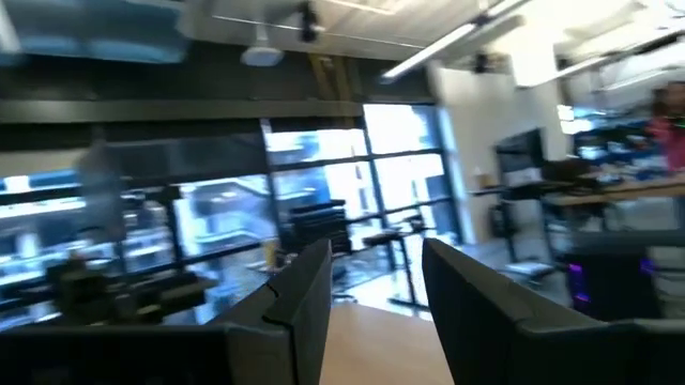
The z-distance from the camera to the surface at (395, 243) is 12.1 feet.
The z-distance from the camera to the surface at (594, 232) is 8.2 feet.
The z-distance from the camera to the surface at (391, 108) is 14.1 feet.
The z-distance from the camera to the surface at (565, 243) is 8.4 feet.
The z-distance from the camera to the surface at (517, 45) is 13.7 feet.
